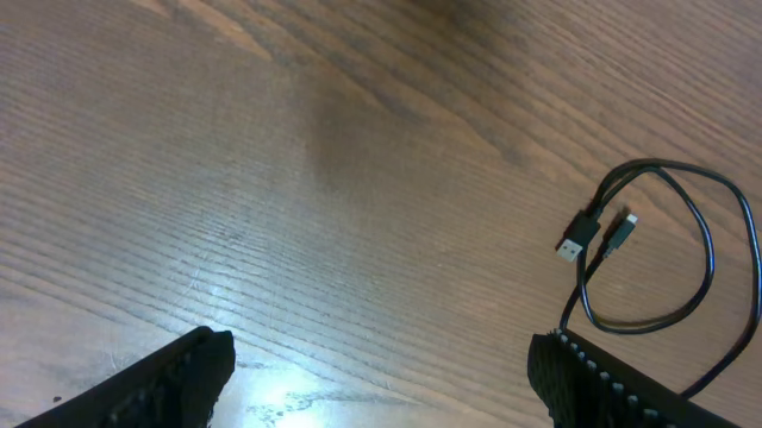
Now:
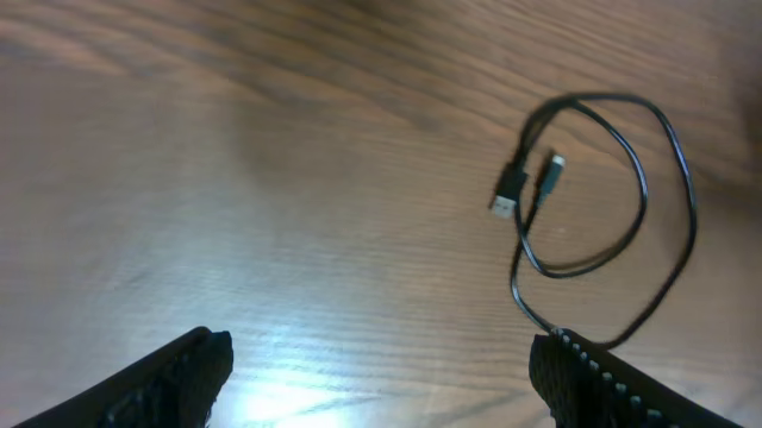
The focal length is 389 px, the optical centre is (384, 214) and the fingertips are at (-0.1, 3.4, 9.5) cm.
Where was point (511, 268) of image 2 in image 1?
[564, 311]
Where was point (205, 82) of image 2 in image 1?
[335, 81]
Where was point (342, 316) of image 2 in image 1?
[399, 317]
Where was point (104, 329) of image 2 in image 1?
[192, 275]
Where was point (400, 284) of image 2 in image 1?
[459, 300]
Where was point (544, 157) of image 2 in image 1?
[618, 213]
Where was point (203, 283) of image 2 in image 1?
[287, 254]
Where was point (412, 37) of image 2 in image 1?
[520, 77]
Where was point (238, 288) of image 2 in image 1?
[316, 266]
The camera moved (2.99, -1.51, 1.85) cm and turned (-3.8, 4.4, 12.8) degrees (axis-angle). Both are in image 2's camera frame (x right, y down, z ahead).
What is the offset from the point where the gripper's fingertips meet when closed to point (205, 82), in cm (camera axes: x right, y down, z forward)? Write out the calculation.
Match in image 1: (335, 81)
Lens distortion: small
Without the rotation = (335, 81) rotated by (3.8, -4.4, -12.8) degrees = (270, 68)
Shift in x = 270 − 205 = 65 px
Pixels from centre = 270 − 384 = -114 px
Depth = (focal length × move right − pixels from centre × move ahead) / shift = (389 × 2.99 − (-114) × 1.85) / 65 = (1163.11 − (-210.9)) / 65 = 1374.01 / 65 = 21.1 cm
Right of the camera ≈ -9.8 cm
Down from the camera ≈ -7.3 cm
From the fingertips = (right, down, depth) − fingertips = (-9.8, -7.3, 21.1) − (-0.1, 3.4, 9.5) = (-9.7, -10.7, 11.6) cm
Between the fingers? no
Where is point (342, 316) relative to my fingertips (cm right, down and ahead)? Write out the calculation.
Match in image 1: (399, 317)
Lens distortion: small
Without the rotation = (399, 317) rotated by (3.8, -4.4, -12.8) degrees = (389, 287)
Shift in x = 389 − 342 = 47 px
Pixels from centre = 389 − 384 = 5 px
Depth = (focal length × move right − pixels from centre × move ahead) / shift = (389 × 2.99 − 5 × 1.85) / 47 = (1163.11 − 9.25) / 47 = 1153.86 / 47 = 24.6 cm
Right of the camera = (x − centre x) × depth / focal length = (342 − 384) × 24.6 / 389 = -2.7 cm
Down from the camera = (y − centre y) × depth / focal length = (316 − 214) × 24.6 / 389 = 6.5 cm
From the fingertips = (right, down, depth) − fingertips = (-2.7, 6.5, 24.6) − (-0.1, 3.4, 9.5) = (-2.6, 3.1, 15.1) cm
Between the fingers? no
